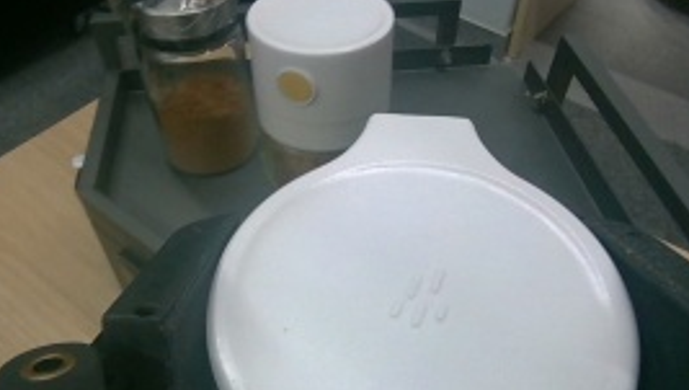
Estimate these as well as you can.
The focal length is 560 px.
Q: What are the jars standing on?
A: A dark grey-green tray
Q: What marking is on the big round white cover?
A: It has a small cluster of short, slanted raised dashes.
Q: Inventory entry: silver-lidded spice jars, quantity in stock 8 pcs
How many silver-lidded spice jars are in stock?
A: There are 8 pcs in stock.
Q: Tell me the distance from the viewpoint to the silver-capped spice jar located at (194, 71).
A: about 0.312 meters
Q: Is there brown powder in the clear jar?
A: Yes, the clear jar holds brown powder.
